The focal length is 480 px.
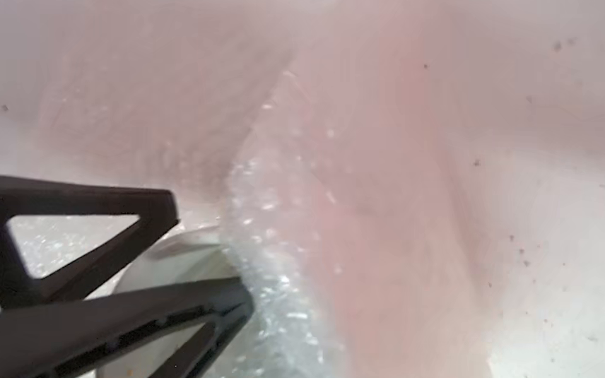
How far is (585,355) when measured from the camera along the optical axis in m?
0.193

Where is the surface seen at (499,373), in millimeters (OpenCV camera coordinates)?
(86, 75, 204)

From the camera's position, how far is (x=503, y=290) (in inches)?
8.02

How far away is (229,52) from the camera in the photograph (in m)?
0.248

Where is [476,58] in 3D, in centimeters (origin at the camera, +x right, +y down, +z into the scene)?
(7.7, -5.4, 20.7)

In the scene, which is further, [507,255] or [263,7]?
[263,7]

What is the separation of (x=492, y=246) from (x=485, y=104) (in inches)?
2.29

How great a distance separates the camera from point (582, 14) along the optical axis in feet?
0.635

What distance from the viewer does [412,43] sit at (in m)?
0.216

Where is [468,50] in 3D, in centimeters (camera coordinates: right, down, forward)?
(7.4, -5.7, 20.8)

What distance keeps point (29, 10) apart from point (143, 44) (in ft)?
0.290

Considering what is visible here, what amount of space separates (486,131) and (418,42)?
4.9 centimetres

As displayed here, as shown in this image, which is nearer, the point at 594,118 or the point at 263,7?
the point at 594,118

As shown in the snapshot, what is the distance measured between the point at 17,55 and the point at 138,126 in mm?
100

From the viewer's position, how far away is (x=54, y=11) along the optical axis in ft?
0.946

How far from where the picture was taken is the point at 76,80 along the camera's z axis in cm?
28.2

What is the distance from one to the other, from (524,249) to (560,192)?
0.027 m

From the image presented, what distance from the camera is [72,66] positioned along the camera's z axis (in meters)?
0.284

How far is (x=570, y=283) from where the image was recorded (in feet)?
0.639

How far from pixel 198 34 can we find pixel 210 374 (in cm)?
16.6
